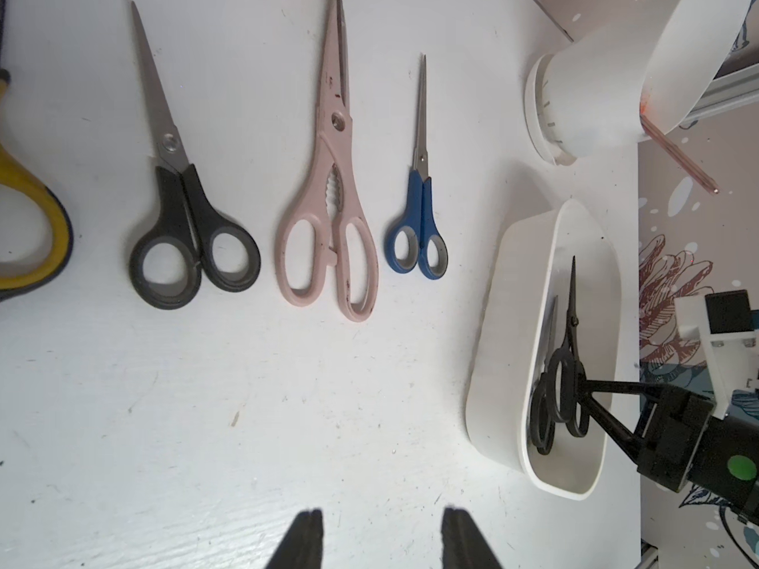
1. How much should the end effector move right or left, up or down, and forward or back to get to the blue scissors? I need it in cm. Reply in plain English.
To get to the blue scissors: 2.5 cm to the right, 0.5 cm up and 23.3 cm forward.
